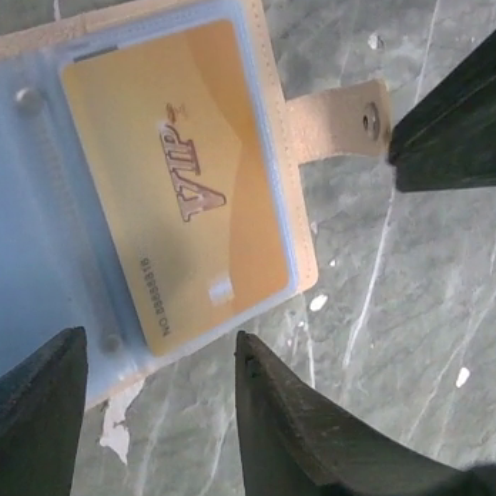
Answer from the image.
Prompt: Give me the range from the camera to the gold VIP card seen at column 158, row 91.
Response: Looks like 16.8 centimeters.

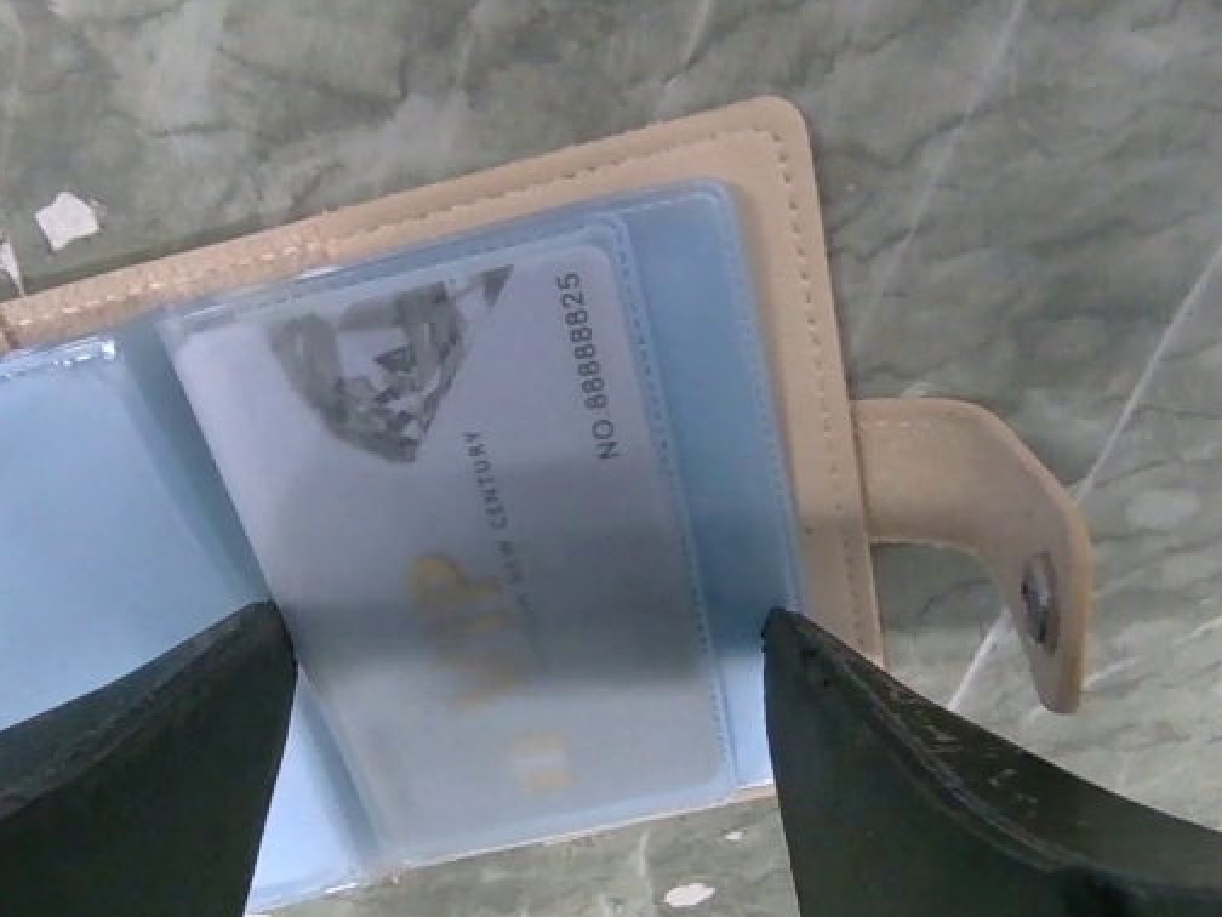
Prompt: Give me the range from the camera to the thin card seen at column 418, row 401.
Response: Looks like 13.6 centimeters.

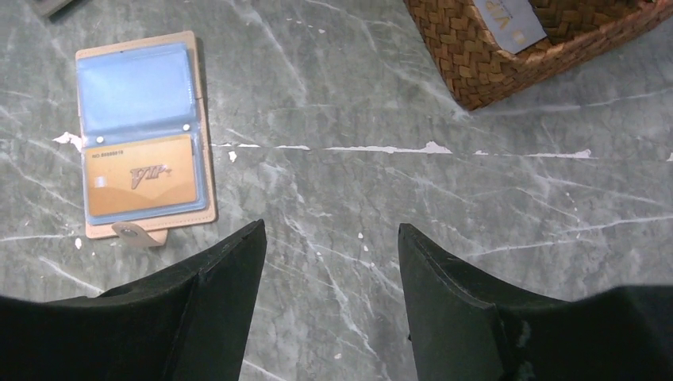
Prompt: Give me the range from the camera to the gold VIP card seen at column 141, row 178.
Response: Looks like 27.2 centimeters.

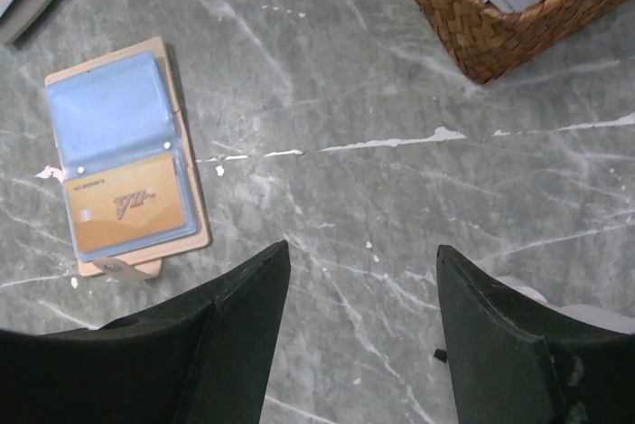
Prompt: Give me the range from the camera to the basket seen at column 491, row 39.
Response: Looks like 20.7 centimeters.

